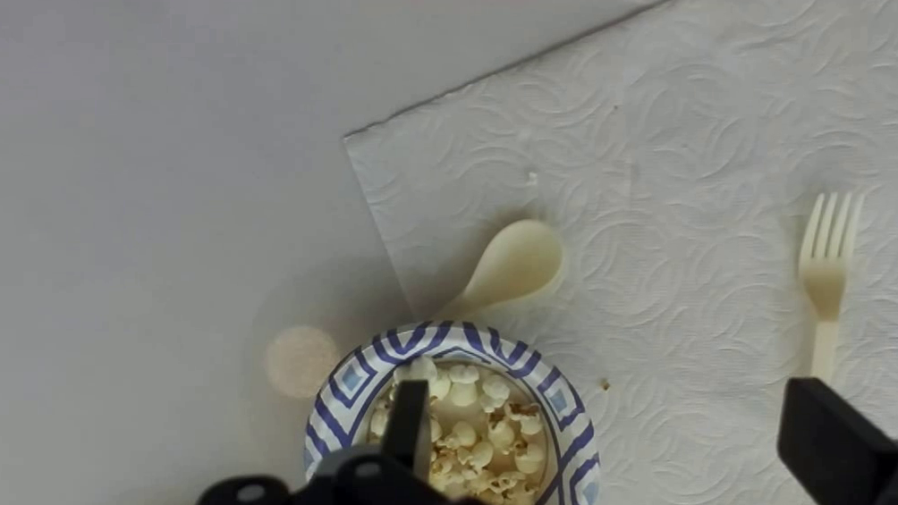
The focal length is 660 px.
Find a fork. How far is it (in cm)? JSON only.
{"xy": [828, 235], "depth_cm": 31.7}
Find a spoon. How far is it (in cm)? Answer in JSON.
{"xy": [522, 257], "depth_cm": 32.9}
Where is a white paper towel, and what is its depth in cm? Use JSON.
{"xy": [665, 137], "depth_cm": 32.1}
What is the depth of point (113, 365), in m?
0.374
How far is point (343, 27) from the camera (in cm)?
32.4
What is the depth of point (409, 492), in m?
0.108
